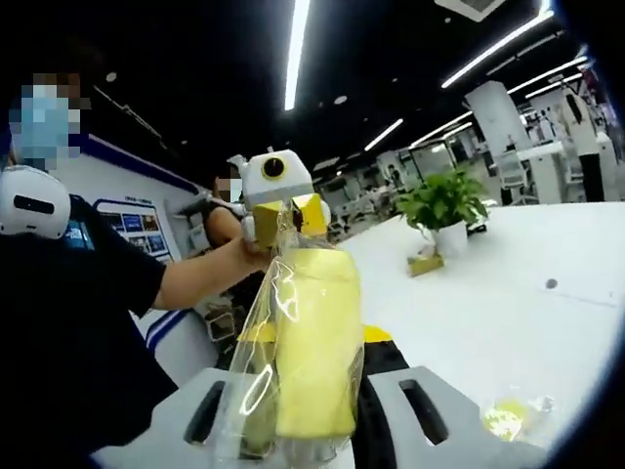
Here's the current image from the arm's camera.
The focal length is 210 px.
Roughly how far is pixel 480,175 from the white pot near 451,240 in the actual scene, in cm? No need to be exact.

It's about 477 centimeters.

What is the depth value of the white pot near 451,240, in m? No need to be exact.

Estimated at 0.61 meters.

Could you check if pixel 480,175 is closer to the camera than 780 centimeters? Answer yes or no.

yes

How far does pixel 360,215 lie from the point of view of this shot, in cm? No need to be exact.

Its depth is about 538 centimeters.

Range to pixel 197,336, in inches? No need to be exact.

The camera is 63 inches from pixel 197,336.

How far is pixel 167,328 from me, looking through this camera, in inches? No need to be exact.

Estimated at 50 inches.

